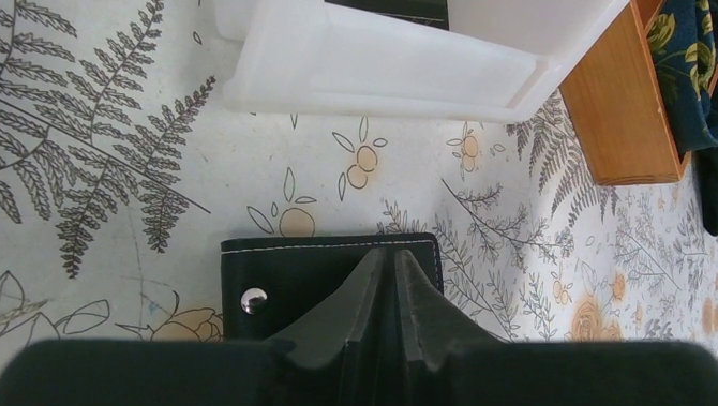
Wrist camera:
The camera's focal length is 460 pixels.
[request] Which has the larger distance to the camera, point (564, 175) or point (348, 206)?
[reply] Point (564, 175)
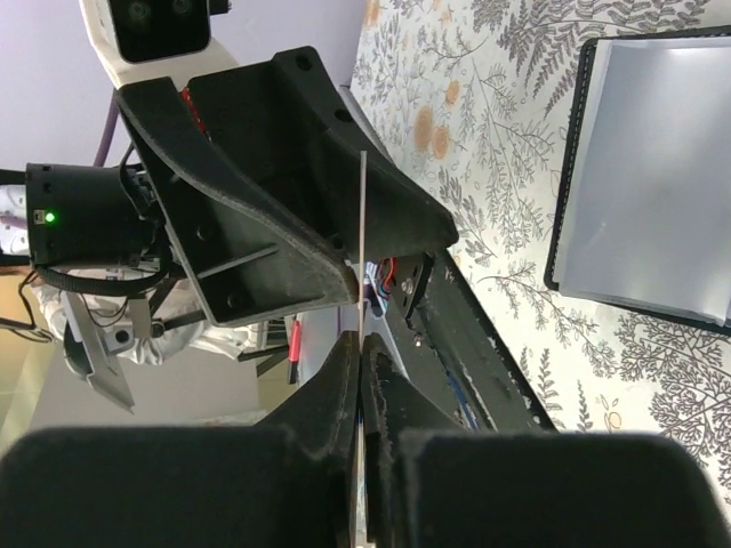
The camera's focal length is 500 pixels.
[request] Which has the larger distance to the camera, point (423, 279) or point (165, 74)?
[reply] Point (423, 279)
